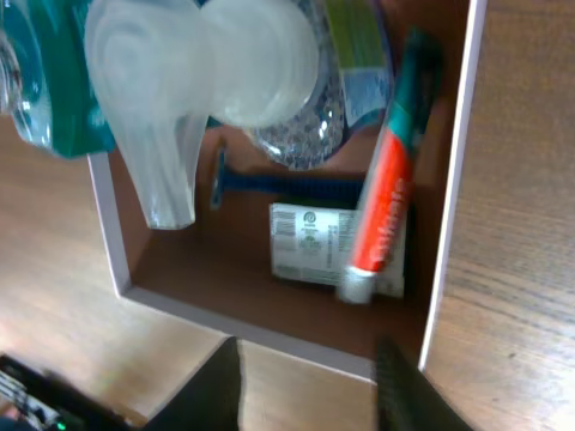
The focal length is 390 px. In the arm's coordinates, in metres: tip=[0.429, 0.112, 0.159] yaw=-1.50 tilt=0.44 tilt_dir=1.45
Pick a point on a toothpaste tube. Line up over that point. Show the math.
Toothpaste tube: at (385, 199)
Spot straight below the gripper: (401, 206)
Error right in the image ≈ -0.008 m
Error up in the image ≈ 0.004 m
Image right, in the arm's axes = (cos(yaw), sin(yaw)) = (cos(-1.50), sin(-1.50)) = (0.071, -0.997)
Image up, in the arm's axes = (-sin(yaw), cos(yaw)) = (0.997, 0.071)
Move = error right * image right + error up * image up = -0.008 * (0.071, -0.997) + 0.004 * (0.997, 0.071) = (0.003, 0.008) m
Target = tip + move = (0.429, 0.112) + (0.003, 0.008) = (0.432, 0.120) m
Length of the move = sqrt(0.003^2 + 0.008^2) = 0.009 m
Lined up to begin with (within 0.02 m)? 0.009 < 0.02, so yes
